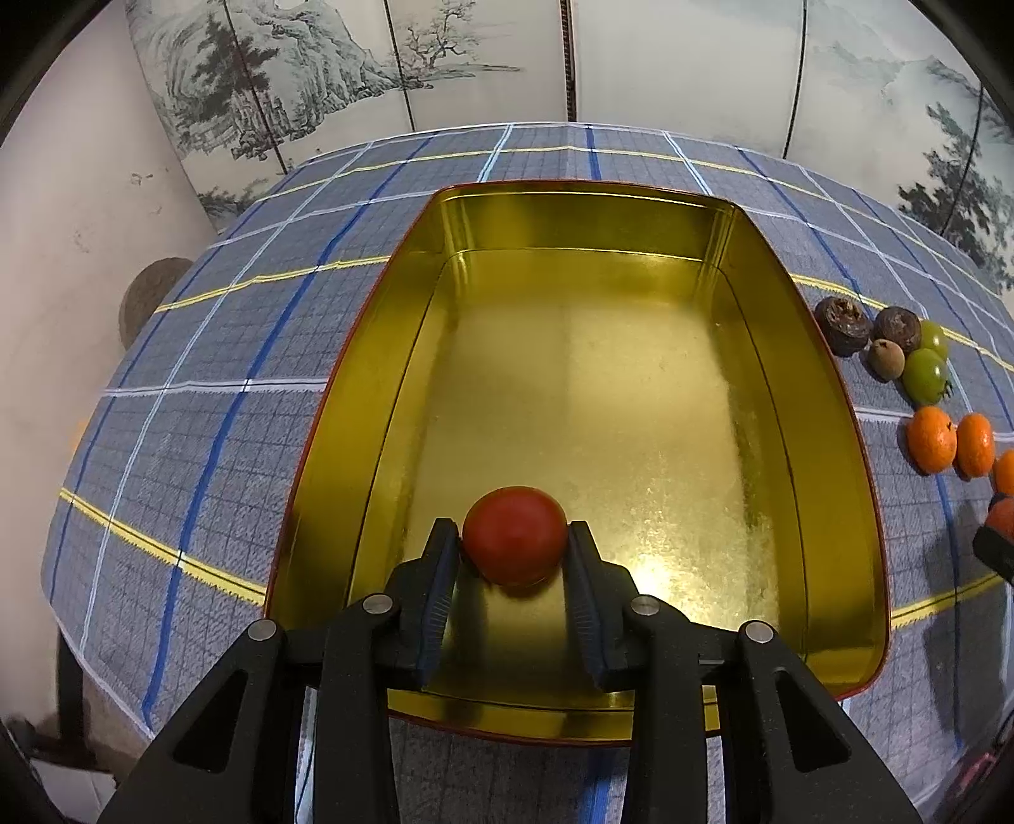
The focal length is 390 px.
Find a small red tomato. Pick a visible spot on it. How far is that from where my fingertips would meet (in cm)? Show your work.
Where the fingertips would meet: at (506, 530), depth ≈ 13.1 cm
Small red tomato: at (515, 527), depth ≈ 10.4 cm
Ahead = object depth - fingertip depth = 10.4 - 13.1 = -2.7 cm
Right of the fingertips ≈ 0.2 cm
Down from the fingertips ≈ -0.8 cm
Total distance = √(ahead² + right² + down²) = √((-2.7)² + 0.2² + (-0.8)²) = 2.8 cm
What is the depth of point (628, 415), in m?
0.158
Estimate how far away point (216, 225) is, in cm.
111.7
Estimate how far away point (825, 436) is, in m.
0.108
